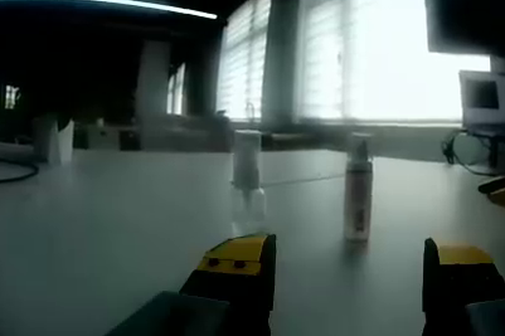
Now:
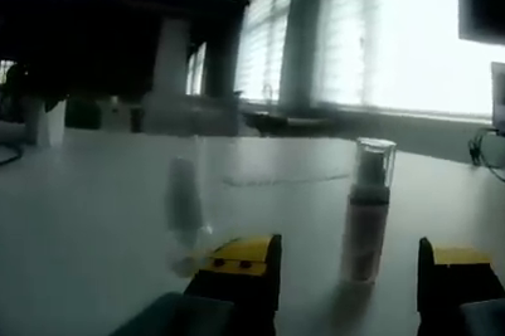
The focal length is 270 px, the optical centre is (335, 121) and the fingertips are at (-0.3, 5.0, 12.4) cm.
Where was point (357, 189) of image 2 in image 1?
[352, 166]
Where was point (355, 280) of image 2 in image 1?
[353, 233]
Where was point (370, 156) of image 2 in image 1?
[359, 140]
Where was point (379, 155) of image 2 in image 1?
[366, 138]
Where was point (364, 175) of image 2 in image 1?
[356, 152]
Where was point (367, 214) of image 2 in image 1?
[359, 182]
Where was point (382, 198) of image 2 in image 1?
[368, 169]
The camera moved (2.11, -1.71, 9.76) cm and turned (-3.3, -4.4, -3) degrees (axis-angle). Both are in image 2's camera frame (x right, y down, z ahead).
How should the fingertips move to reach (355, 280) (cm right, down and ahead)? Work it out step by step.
Match in image 1: (353, 233)
Lens distortion: too large to triangulate
Depth by eye: about 18.3 cm
Right of the camera: about 1.6 cm
Down from the camera: about 12.4 cm
Offset = (right, down, depth) - fingertips = (1.6, 12.4, 18.3) - (-0.3, 5.0, 12.4) = (1.9, 7.4, 5.9) cm
Is that point where the fingertips would close? no
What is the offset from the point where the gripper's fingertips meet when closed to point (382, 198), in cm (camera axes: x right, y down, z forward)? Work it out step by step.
Match in image 1: (368, 169)
Lens distortion: small
With the camera's turn undone = (368, 169) rotated by (3.3, 4.4, 3) degrees = (387, 156)
Shift in y = 156 - 198 = -42 px
Pixels from centre = 156 - 121 = 35 px
Depth = (focal length * move down - pixels from centre * move ahead) / shift = (270 * (-1.71) - 35 * 9.76) / (-42) = (-461.7 - 341.6) / (-42) = -803.3 / (-42) = 19.1 cm
Right of the camera: about 3.4 cm
Down from the camera: about 5.7 cm
Offset = (right, down, depth) - fingertips = (3.4, 5.7, 19.1) - (-0.3, 5.0, 12.4) = (3.7, 0.7, 6.7) cm
Is that point where the fingertips would close? no
